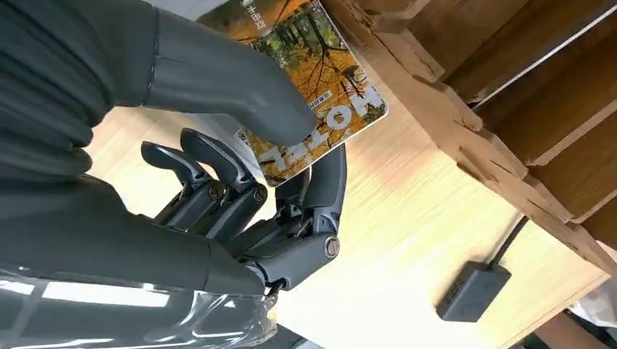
distance camera the surface at (419, 168)
No need to be exact. Answer: approx. 246 millimeters
Tell which is farther away: the surface at (588, 167) or the surface at (335, 273). Answer: the surface at (335, 273)
Say which is nearer to the lens: the surface at (399, 243) or the surface at (575, 223). Answer: the surface at (575, 223)
nearer the camera? the surface at (472, 85) or the surface at (403, 251) Answer: the surface at (472, 85)
